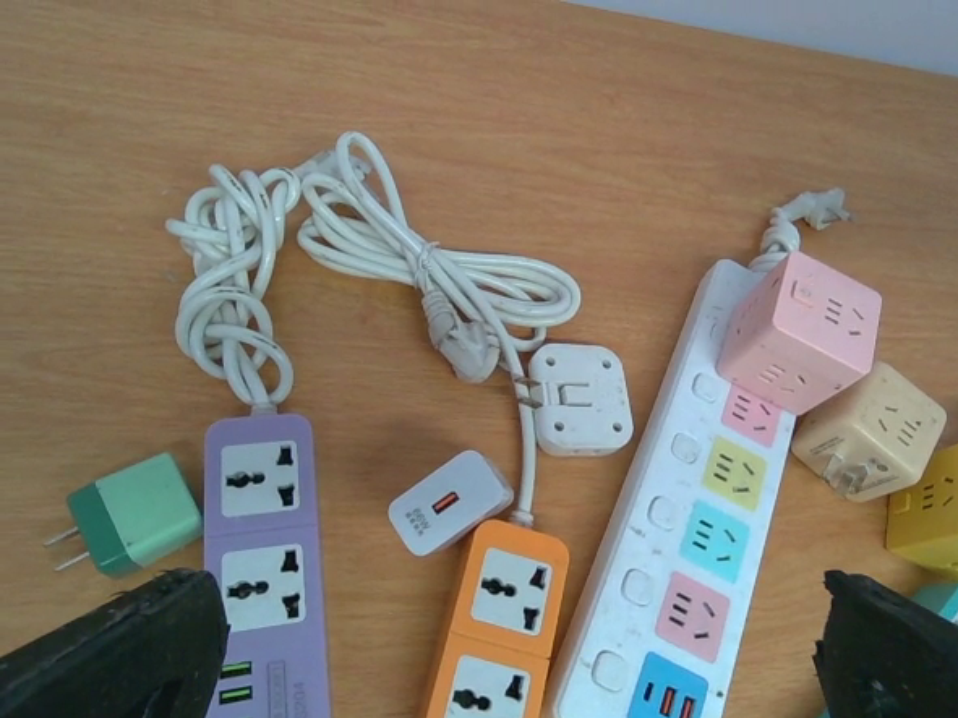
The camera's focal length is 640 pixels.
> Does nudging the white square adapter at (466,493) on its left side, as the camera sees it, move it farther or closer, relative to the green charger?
farther
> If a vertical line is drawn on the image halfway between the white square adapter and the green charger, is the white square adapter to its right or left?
right
